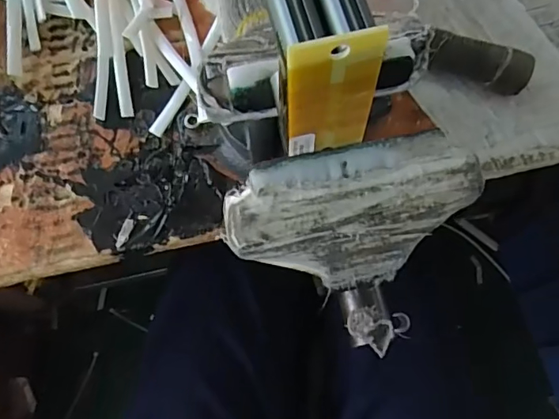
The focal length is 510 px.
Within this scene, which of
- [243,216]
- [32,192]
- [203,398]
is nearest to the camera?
[243,216]

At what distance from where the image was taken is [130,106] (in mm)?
352

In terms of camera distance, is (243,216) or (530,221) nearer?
(243,216)

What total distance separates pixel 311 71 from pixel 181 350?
335 millimetres

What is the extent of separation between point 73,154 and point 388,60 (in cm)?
22.7

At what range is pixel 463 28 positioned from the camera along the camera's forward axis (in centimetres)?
39.3

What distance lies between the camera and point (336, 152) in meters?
0.205

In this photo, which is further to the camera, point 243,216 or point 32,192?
point 32,192

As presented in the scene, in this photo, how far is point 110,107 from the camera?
1.157 feet

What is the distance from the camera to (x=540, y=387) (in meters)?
1.121

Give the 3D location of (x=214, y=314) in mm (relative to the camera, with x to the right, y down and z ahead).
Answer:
(-56, 90, 436)

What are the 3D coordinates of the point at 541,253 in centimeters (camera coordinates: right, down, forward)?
(53.2, 8.9, 102.3)

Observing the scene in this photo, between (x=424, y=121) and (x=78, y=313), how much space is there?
0.902 m

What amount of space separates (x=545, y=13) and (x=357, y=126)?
298 mm

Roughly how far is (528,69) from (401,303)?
975mm

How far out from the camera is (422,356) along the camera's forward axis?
1243 millimetres

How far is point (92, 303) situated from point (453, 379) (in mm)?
846

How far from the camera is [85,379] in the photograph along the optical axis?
1.036 m

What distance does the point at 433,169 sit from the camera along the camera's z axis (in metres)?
0.204

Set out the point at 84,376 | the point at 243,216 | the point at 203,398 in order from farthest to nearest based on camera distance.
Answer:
the point at 84,376 → the point at 203,398 → the point at 243,216

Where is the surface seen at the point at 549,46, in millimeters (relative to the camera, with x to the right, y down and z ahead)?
(208, -126, 387)

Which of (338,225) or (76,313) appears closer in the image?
(338,225)

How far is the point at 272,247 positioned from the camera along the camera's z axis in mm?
202
